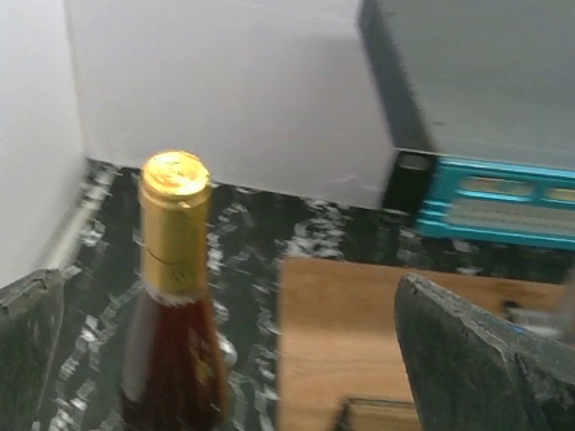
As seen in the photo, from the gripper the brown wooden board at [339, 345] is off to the right.
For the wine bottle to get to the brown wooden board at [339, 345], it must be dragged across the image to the right.
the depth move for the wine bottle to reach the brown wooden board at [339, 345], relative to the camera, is farther
